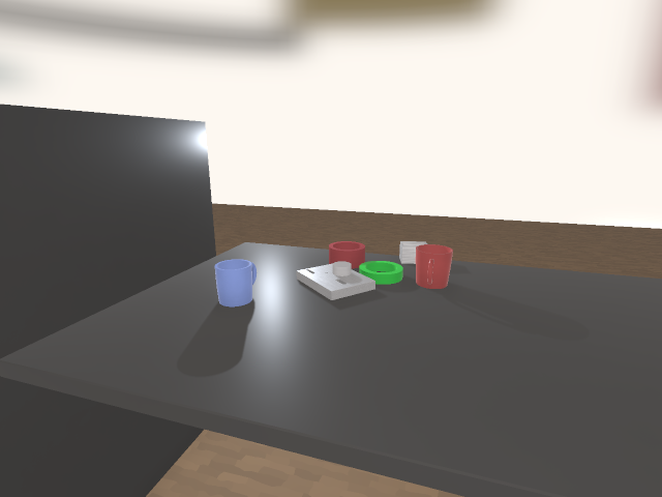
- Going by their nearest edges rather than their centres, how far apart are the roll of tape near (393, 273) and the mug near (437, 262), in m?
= 0.031
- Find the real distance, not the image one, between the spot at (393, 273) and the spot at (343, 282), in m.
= 0.122
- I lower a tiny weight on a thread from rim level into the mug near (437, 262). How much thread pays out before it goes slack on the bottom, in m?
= 0.076
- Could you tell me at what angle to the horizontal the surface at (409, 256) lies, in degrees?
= 90
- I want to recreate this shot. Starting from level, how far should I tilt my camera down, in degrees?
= 16
